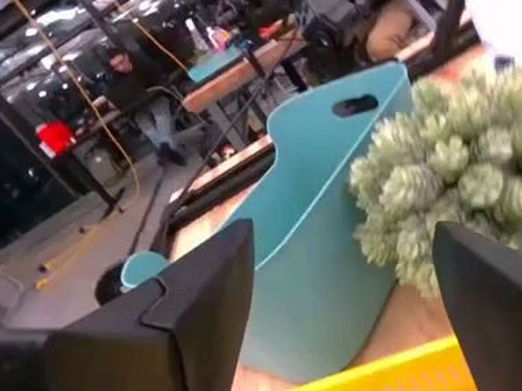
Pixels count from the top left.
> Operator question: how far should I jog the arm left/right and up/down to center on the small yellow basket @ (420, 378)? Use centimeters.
right by 4.6 centimeters, down by 12.3 centimeters
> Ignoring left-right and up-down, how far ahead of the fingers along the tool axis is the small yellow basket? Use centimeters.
7.7 centimeters
